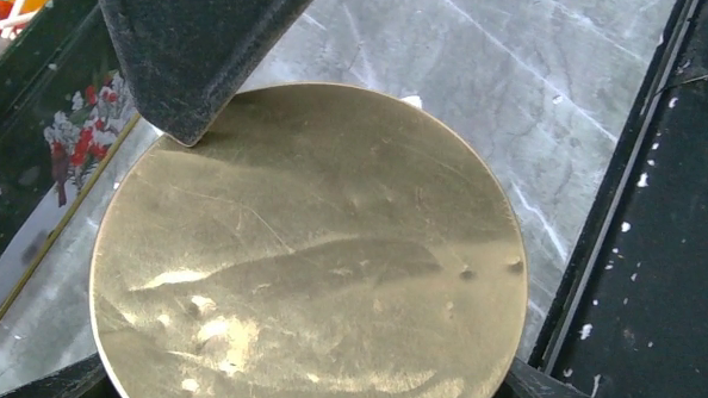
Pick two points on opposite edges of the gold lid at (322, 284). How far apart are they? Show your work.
Physical span ~ 8.0 cm
Opposite edges: (122, 396), (498, 187)
Span in pixels = sqrt((498 - 122)**2 + (396 - 187)**2) = 430 px
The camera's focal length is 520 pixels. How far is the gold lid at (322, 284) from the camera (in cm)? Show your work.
Depth = focal length * physical span / span in pixels = 520 * 8.0 / 430 = 9.7 cm
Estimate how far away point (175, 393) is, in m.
0.09
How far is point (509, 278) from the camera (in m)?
0.10
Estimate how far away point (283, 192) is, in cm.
10.2
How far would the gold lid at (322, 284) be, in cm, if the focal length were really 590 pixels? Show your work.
Depth = focal length * physical span / span in pixels = 590 * 8.0 / 430 = 11.0 cm
